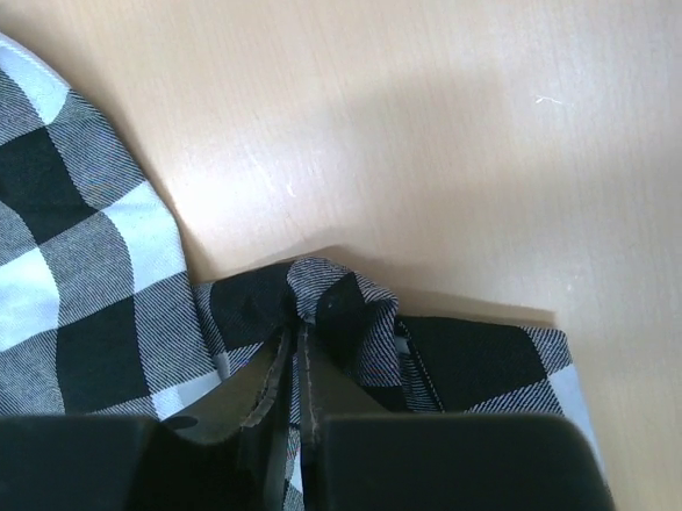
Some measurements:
**Question:** How far does the hand need to go straight ahead to be even with the cloth at (71, 309) in centimeters?
**Answer:** 2.3 cm.

**Question:** What's the horizontal offset of the cloth at (71, 309) from the tool tip in this view in centimeters?
**Answer:** Left 8.7 cm.

